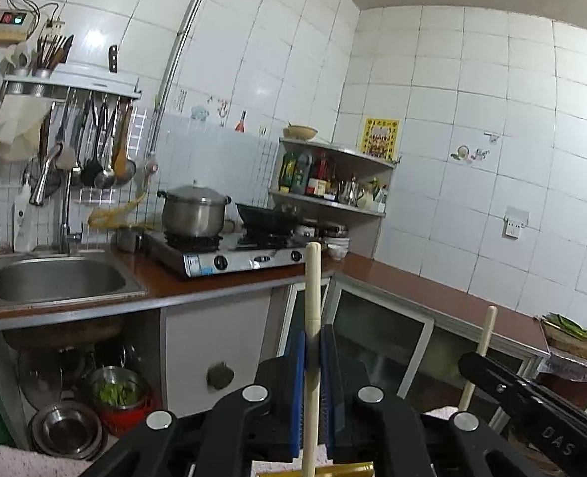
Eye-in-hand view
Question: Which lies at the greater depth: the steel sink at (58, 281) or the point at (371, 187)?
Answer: the point at (371, 187)

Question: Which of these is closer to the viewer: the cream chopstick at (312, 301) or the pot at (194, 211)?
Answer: the cream chopstick

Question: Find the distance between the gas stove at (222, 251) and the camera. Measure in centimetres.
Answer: about 109.8 centimetres

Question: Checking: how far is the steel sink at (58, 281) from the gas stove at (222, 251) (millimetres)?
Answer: about 596 millimetres

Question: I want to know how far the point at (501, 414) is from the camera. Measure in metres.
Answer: about 0.935 metres

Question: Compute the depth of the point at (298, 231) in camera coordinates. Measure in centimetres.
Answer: about 188.0 centimetres

